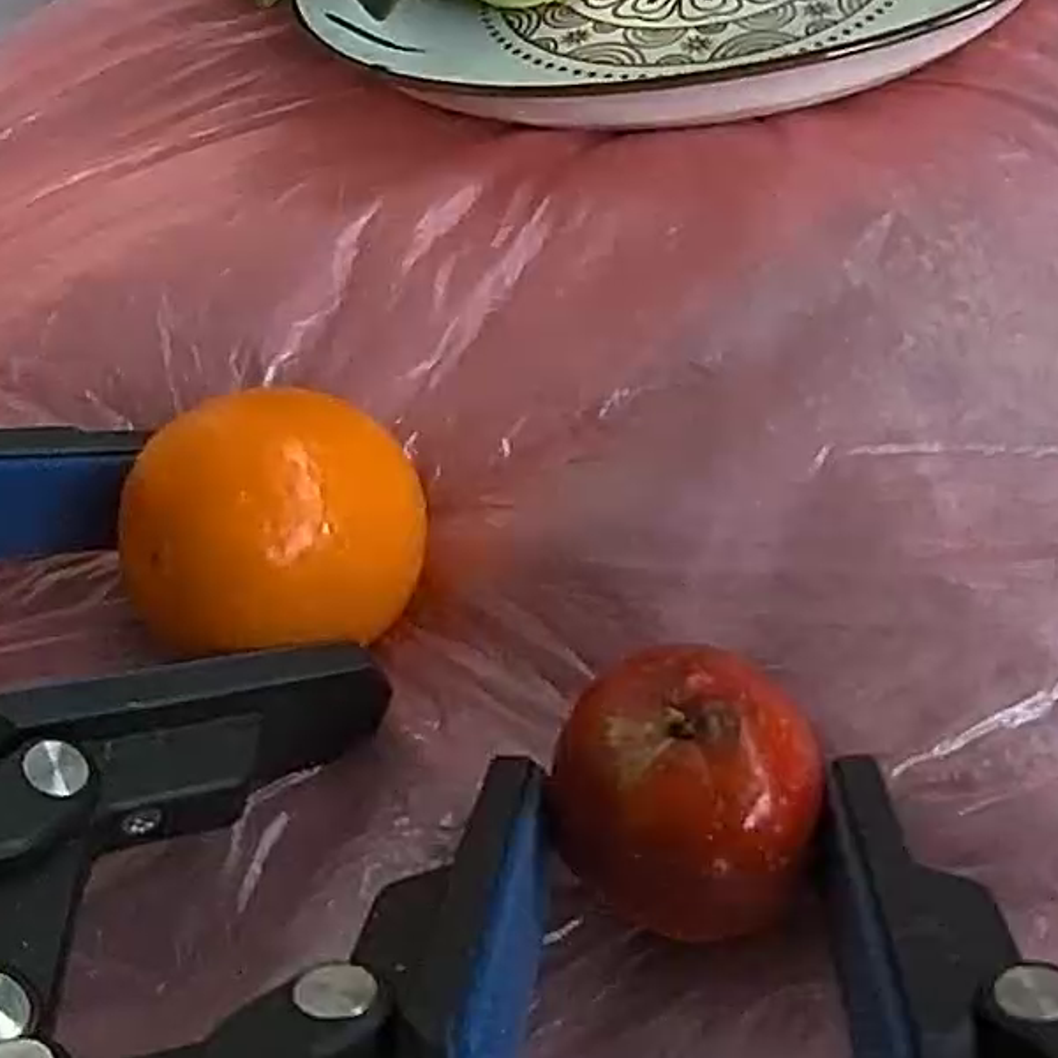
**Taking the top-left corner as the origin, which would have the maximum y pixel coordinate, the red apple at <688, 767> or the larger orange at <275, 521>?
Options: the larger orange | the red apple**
the red apple

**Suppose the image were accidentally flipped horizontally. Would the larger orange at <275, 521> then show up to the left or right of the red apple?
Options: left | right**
right

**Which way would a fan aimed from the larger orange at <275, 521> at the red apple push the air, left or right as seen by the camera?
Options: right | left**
right

